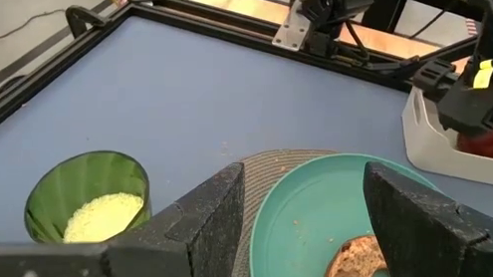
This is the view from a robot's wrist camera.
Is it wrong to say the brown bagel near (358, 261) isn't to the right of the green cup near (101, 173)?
yes
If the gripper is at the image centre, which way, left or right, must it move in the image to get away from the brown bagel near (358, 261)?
left
